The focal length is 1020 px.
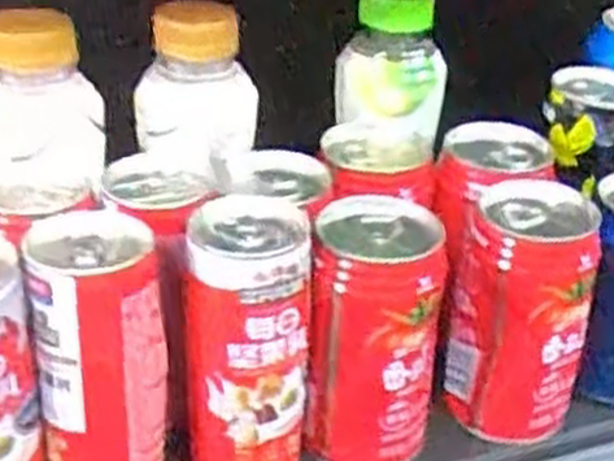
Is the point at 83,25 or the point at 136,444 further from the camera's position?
the point at 83,25

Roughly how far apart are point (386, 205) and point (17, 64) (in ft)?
0.593

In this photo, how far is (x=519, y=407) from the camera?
511 mm

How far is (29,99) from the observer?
0.484m

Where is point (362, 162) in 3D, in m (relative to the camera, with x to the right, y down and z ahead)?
(0.030, -0.036, 0.540)

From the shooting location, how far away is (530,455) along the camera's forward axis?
52.6 cm

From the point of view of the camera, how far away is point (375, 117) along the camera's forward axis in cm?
57.6

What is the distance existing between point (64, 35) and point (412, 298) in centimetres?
21.1

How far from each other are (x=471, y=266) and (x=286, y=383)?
107mm

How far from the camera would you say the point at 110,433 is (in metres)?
0.441

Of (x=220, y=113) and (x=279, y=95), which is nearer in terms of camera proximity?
(x=220, y=113)

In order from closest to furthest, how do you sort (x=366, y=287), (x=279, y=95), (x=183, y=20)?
(x=366, y=287), (x=183, y=20), (x=279, y=95)

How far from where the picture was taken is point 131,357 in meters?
0.427

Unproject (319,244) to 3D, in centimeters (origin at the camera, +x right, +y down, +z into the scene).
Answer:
(0.6, 0.6, 44.7)

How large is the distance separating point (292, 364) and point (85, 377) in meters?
0.090

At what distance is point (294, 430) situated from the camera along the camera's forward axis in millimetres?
478

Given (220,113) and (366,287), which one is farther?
(220,113)

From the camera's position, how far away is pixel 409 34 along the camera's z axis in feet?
1.883

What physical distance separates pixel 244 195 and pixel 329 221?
4.6 centimetres

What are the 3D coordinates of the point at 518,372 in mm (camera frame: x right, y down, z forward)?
(104, 70, 497)

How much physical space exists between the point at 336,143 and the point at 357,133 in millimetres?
16

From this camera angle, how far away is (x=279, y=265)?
0.427 meters

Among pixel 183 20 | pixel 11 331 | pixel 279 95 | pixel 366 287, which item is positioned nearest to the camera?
pixel 11 331
